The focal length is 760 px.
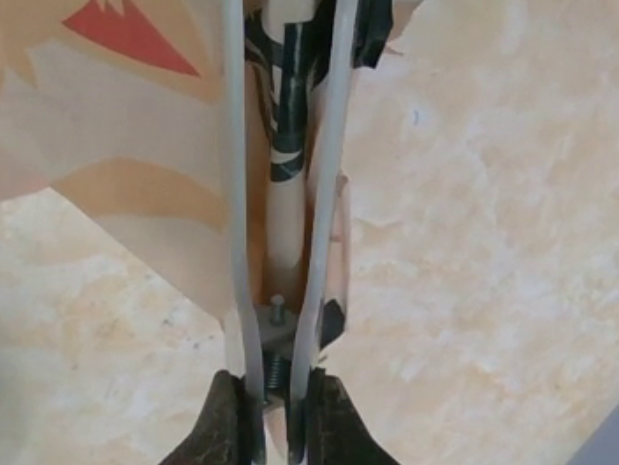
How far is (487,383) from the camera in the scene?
0.46 m

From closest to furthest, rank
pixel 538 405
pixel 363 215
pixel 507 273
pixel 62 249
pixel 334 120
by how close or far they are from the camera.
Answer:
pixel 334 120 < pixel 62 249 < pixel 363 215 < pixel 507 273 < pixel 538 405

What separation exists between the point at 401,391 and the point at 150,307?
16.8 centimetres

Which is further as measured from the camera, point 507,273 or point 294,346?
point 507,273

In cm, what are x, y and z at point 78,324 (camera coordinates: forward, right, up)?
(31.5, -9.6, -3.9)

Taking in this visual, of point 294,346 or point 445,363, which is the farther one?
point 445,363

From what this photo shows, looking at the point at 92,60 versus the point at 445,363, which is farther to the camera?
the point at 445,363

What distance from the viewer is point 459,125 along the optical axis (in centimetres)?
35.0

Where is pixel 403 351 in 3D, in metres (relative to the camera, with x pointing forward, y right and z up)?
(0.411, 0.051, -0.065)

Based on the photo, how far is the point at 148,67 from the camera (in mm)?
137

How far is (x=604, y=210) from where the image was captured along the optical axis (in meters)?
0.42

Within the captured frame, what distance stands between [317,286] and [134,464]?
0.915 ft

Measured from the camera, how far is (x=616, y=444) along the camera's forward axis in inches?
22.50

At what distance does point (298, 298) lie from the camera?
5.01 inches

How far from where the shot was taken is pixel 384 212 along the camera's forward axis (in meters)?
0.36

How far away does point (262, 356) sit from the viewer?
0.423ft

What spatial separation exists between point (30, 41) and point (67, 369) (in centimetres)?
20.8

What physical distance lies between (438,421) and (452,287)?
101 millimetres

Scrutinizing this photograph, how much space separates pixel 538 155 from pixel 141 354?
215 millimetres

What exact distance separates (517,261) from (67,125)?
0.31m

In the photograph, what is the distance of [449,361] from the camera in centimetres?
43.2

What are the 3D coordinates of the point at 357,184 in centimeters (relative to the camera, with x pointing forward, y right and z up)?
(34.1, 2.1, 2.1)

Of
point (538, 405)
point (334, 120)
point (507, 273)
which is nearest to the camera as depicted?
point (334, 120)
